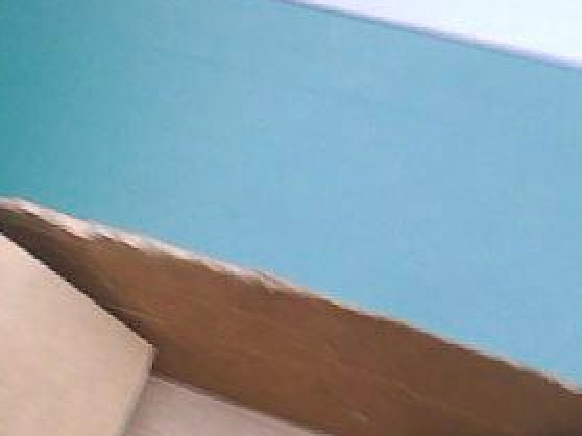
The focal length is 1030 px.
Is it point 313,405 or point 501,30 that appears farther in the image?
point 501,30

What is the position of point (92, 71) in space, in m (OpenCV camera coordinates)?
(-0.107, -0.079, 0.553)

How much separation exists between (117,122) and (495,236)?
20.0 cm

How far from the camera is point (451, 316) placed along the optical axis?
509mm

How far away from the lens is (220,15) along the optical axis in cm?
58.0

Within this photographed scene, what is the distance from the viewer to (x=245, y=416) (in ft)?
1.514

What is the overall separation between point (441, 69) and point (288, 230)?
13.0cm

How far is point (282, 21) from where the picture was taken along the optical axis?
583 mm

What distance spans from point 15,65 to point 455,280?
256 mm

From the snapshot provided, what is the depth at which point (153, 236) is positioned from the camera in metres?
0.511

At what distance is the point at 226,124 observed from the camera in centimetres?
54.6

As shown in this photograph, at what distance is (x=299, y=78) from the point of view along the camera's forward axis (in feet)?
1.856

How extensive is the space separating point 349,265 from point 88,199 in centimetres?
13.4

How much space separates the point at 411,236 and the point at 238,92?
0.393ft

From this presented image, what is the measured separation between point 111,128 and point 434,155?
0.551 ft

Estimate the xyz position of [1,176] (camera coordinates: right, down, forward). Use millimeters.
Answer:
(-148, -22, 516)

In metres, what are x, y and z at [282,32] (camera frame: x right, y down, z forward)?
(-0.005, -0.102, 0.579)

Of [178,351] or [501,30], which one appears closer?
[178,351]

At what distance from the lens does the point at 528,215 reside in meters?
0.540

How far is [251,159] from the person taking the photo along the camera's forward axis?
0.538 meters
